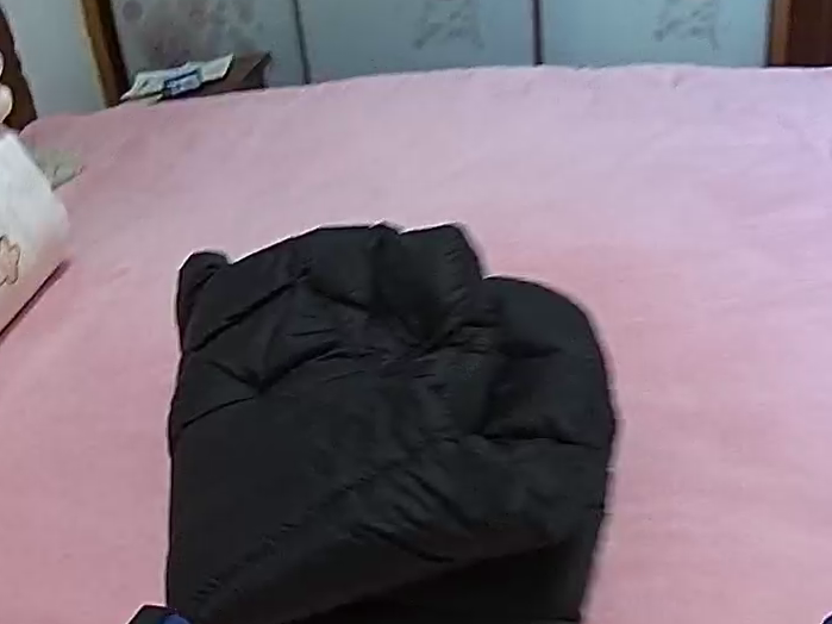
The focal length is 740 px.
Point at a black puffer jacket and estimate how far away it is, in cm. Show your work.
Pixel: (391, 423)
Edge pixels: (170, 450), (609, 456)
Apparent span = sqrt((609 - 170)^2 + (456 - 450)^2) = 439 px
True span ≈ 25.3 cm
Distance from the camera = focal length * true span / apparent span = 740 * 25.3 / 439 = 42.6 cm
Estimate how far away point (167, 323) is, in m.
0.72
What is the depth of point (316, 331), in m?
0.44
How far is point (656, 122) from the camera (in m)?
1.07
